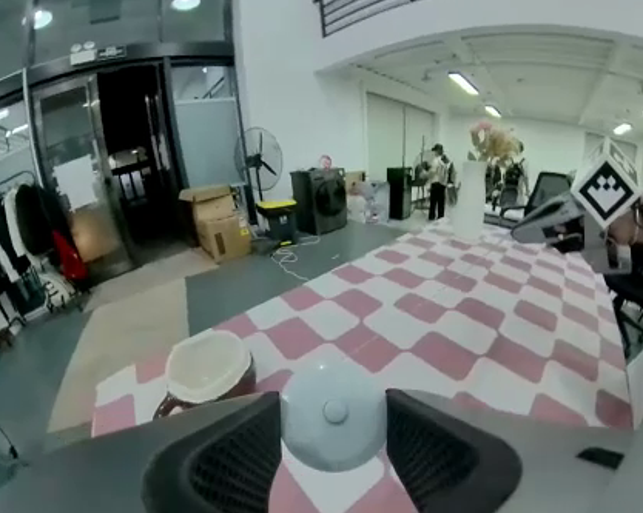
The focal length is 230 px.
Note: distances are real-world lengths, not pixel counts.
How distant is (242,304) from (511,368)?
1.781 meters

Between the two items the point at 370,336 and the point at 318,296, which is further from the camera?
the point at 318,296

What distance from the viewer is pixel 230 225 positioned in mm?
2472

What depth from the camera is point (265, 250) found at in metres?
2.612

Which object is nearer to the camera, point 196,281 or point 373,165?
point 196,281

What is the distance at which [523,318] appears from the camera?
31.9 centimetres

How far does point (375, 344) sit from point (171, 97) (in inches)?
134.34

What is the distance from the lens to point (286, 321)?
1.234 ft

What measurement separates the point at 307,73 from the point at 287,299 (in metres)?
3.905

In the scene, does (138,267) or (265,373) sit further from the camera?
(138,267)

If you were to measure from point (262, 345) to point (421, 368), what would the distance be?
227 mm

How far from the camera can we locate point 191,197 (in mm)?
2413

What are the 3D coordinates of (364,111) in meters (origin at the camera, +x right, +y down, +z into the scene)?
(0.783, -2.742, 4.001)

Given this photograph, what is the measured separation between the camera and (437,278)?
1.537ft

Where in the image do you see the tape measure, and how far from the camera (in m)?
(332, 405), 0.093 m

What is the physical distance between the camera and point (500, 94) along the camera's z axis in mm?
3455

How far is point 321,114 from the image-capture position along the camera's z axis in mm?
3451

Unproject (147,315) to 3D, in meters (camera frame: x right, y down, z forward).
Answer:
(-1.483, 0.467, 1.678)
